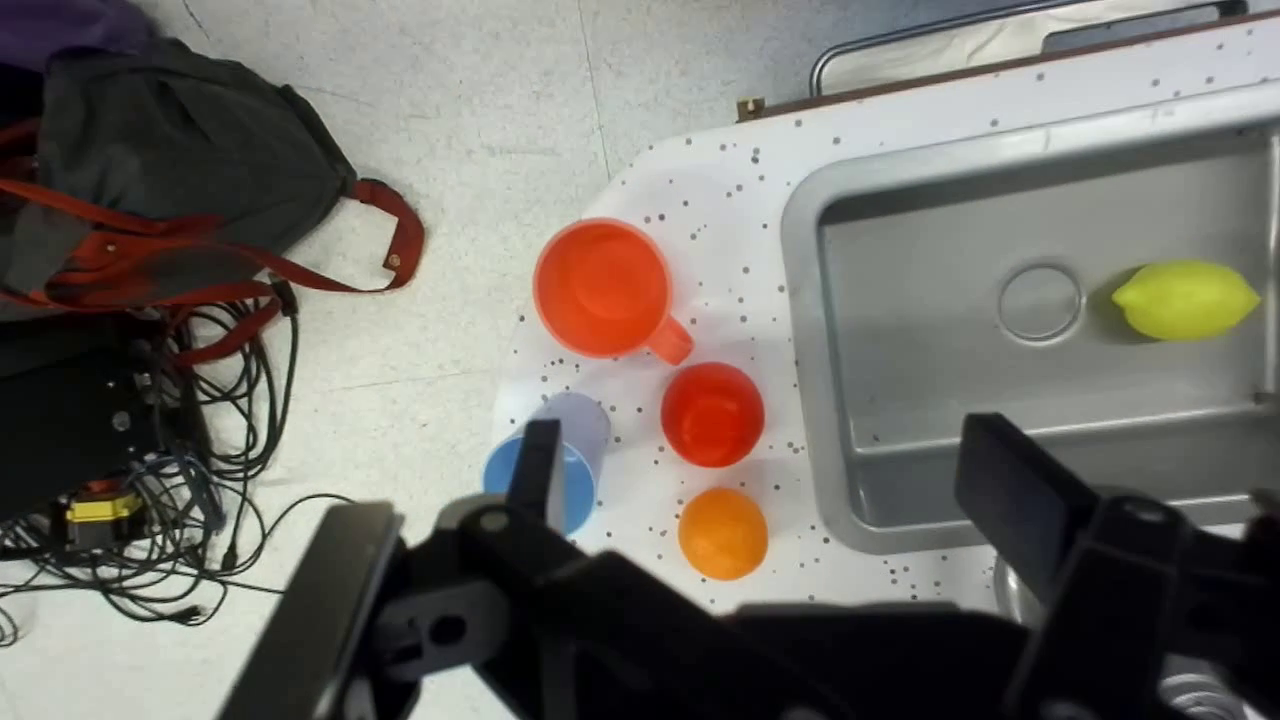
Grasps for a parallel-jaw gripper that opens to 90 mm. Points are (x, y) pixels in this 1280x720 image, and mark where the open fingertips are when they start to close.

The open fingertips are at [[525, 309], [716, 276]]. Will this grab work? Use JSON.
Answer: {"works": true}

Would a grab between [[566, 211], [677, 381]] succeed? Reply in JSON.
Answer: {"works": true}

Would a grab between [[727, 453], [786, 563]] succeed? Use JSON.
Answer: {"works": false, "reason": "slips"}

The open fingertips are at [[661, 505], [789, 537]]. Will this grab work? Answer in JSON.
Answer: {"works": true}

